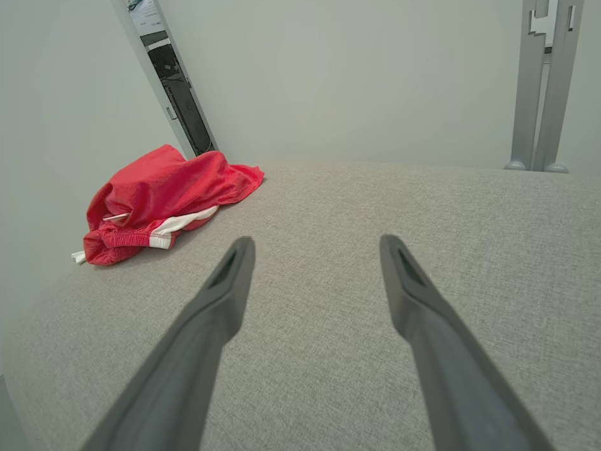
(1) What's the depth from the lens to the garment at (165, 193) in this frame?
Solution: Roughly 40.0 centimetres.
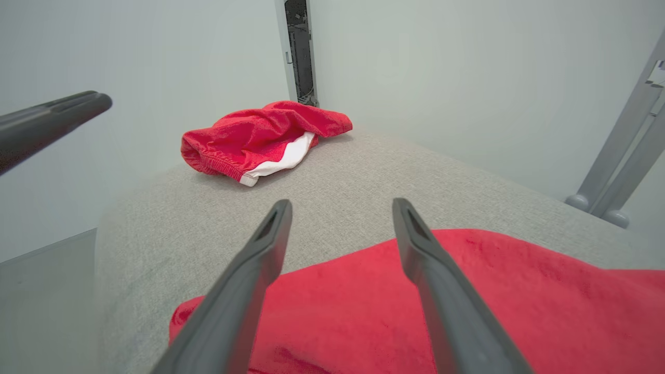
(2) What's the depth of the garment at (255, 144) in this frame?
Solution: Roughly 40.2 centimetres.
